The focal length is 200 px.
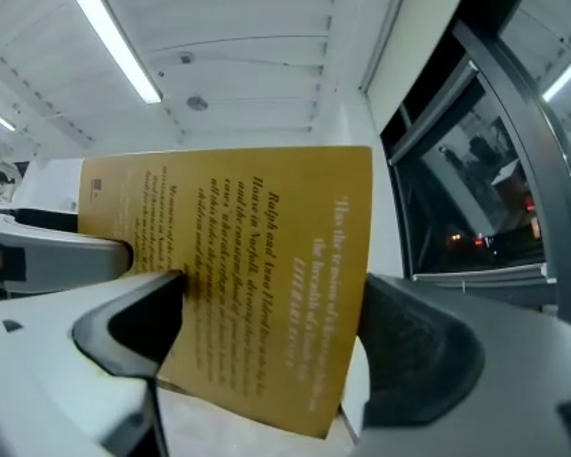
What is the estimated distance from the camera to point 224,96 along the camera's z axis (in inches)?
69.50

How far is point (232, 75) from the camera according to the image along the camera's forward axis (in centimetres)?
150.1

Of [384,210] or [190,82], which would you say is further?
[190,82]

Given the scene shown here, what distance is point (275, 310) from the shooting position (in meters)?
0.112

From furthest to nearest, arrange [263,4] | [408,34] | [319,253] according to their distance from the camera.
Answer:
[263,4]
[408,34]
[319,253]

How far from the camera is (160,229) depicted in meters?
0.113

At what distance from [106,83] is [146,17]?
1.044m

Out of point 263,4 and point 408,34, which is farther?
point 263,4

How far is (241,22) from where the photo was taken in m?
0.988

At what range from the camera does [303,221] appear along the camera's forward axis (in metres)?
0.102

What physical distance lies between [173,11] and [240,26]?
1.727 ft

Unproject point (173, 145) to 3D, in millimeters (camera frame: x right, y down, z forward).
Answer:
(-1572, -1112, 2441)

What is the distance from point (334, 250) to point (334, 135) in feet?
6.064

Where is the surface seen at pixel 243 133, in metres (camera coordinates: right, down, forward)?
(-0.558, -1.259, 2.477)

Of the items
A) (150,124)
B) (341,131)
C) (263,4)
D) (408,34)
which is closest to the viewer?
(408,34)

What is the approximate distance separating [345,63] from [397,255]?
4.462 feet

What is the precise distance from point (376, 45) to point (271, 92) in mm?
1126

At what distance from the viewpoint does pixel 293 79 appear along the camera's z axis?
5.277 ft

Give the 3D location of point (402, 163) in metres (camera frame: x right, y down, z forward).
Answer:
(0.768, -0.388, 1.197)

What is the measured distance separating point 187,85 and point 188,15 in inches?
30.11

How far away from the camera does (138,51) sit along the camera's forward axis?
106.2 centimetres

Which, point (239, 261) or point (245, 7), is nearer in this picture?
point (239, 261)

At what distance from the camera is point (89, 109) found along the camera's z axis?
5.351 feet
